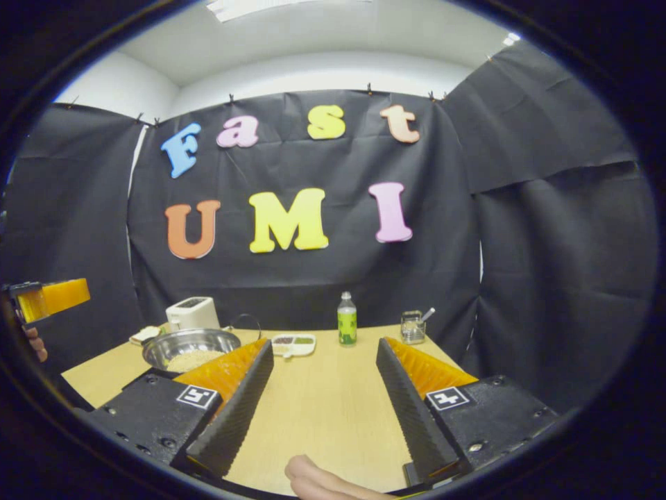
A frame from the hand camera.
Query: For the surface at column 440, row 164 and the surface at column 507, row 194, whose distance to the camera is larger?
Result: The surface at column 440, row 164.
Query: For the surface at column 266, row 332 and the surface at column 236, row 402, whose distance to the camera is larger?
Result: The surface at column 266, row 332.
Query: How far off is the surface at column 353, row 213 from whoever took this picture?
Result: Roughly 38.7 inches.
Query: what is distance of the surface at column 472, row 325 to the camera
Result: Roughly 38.0 inches.
